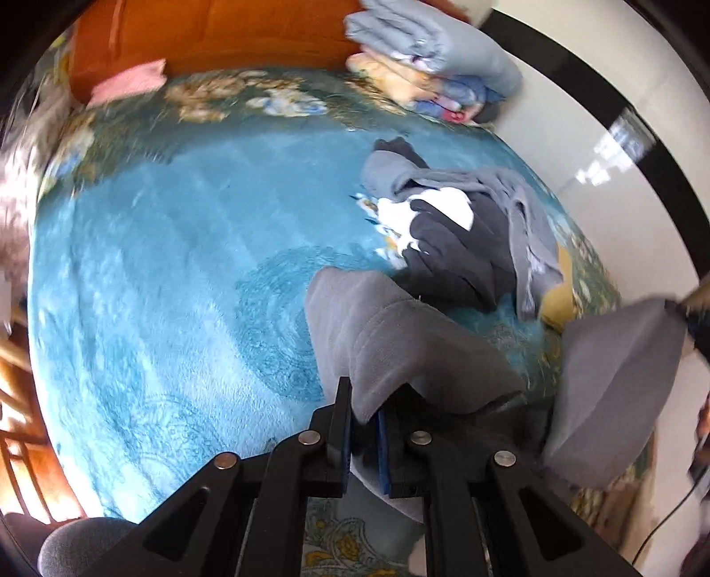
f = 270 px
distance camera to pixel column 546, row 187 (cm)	102.0
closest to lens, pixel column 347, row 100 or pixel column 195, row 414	pixel column 195, row 414
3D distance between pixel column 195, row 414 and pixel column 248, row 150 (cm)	39.0
